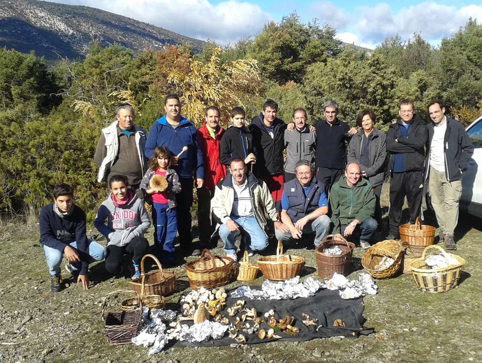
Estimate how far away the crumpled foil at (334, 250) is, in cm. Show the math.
Edge pixels: (324, 251), (343, 250)
True size ≈ 23.0 cm
Apparent size = √((343 - 324)² + (251 - 250)²) = 19 px
Focal length ≈ 380 px
Distance from the camera = focal length × true size / apparent size = 380 × 23.0 / 19 = 460.0 cm
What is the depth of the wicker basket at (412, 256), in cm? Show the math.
Edge pixels: (405, 241), (405, 273)
True size ≈ 37.6 cm
Apparent size = 273 - 241 = 32 px
Distance from the camera = focal length × true size / apparent size = 380 × 37.6 / 32 = 446.5 cm
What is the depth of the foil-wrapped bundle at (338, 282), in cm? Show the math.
Edge pixels: (325, 281), (348, 281)
True size ≈ 25.0 cm
Apparent size = 348 - 325 = 23 px
Distance from the camera = focal length × true size / apparent size = 380 × 25.0 / 23 = 413.0 cm
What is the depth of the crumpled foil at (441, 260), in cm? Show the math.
Edge pixels: (427, 265), (455, 258)
True size ≈ 31.0 cm
Apparent size = √((455 - 427)² + (265 - 258)²) = 29 px
Distance from the camera = focal length × true size / apparent size = 380 × 31.0 / 29 = 406.2 cm
